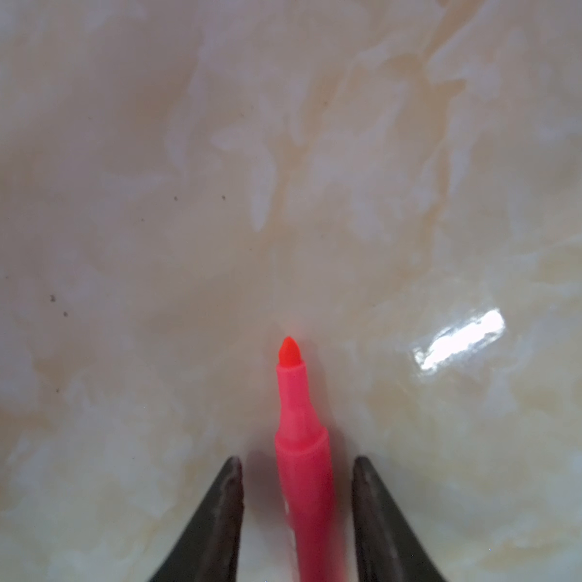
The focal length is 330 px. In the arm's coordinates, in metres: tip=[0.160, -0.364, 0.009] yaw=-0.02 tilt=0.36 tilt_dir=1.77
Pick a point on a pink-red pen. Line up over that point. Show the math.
Pink-red pen: pixel (294, 404)
Going straight down, the gripper lands at: (296, 473)
Error right in the picture: about 0.000 m
Error up in the picture: about 0.022 m
Picture right, in the arm's axes = (cos(yaw), sin(yaw)) = (cos(-0.02), sin(-0.02)) = (1.000, -0.020)
Picture up, in the arm's axes = (-sin(yaw), cos(yaw)) = (0.020, 1.000)
Move = error right * picture right + error up * picture up = 0.000 * (1.000, -0.020) + 0.022 * (0.020, 1.000) = (0.000, 0.022) m
Goal = tip + move = (0.160, -0.364) + (0.000, 0.022) = (0.160, -0.342) m
Distance to move = sqrt(0.000^2 + 0.022^2) = 0.022 m
Lined up to begin with (within 0.02 m)? 0.022 >= 0.02, so no
